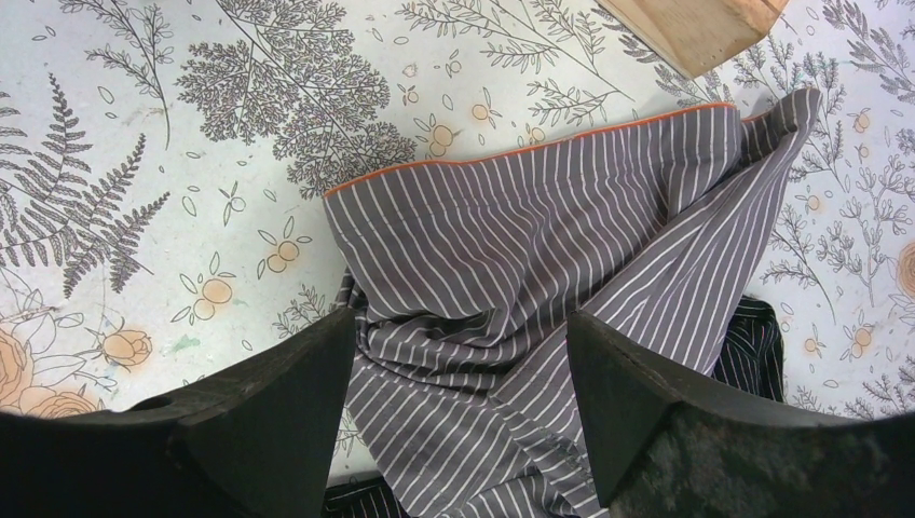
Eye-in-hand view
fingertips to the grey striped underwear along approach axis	90 millimetres.
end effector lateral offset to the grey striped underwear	Right: 78 millimetres.
